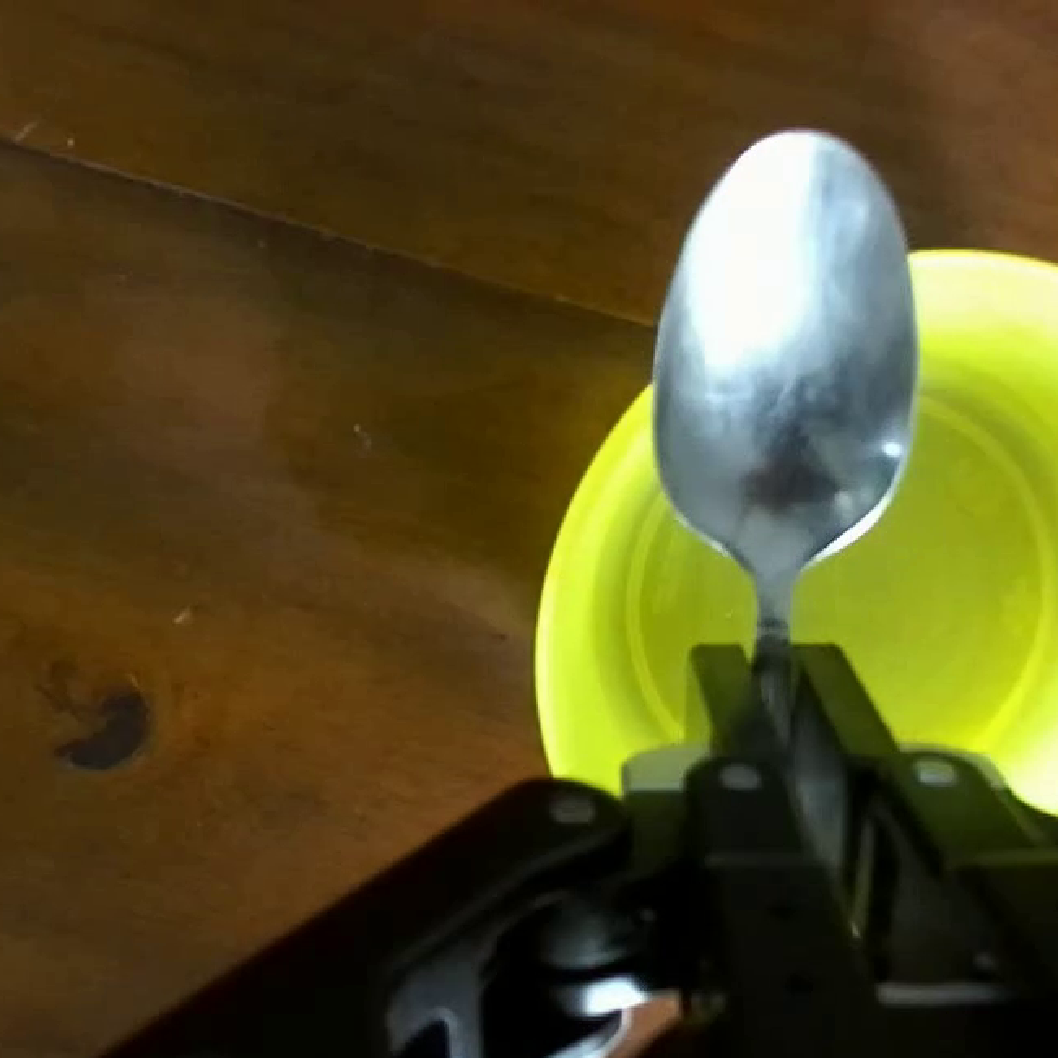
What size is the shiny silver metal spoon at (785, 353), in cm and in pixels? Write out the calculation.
True size ≈ 6.8 cm
Edge pixels: (785, 132), (785, 647)
Apparent size = 647 − 132 = 515 px
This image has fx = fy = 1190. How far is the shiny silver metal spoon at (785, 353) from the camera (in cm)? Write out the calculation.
Distance = focal length × true size ÷ apparent size = 1190 × 6.8 ÷ 515 = 15.7 cm
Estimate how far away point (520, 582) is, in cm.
22.4
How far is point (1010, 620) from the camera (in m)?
0.227
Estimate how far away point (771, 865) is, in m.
0.104
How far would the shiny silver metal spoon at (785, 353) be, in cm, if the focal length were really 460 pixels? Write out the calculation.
Distance = focal length × true size ÷ apparent size = 460 × 6.8 ÷ 515 = 6.1 cm
